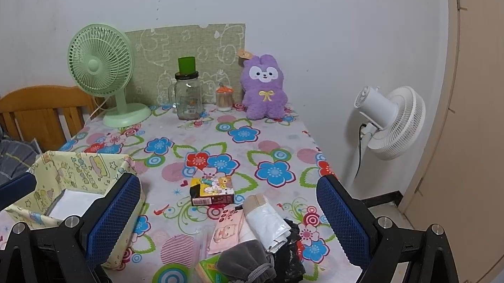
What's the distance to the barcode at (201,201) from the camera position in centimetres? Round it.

33

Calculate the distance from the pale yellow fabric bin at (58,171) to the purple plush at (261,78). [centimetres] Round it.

59

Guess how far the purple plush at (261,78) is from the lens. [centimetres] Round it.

65

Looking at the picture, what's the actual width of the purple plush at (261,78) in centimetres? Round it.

12

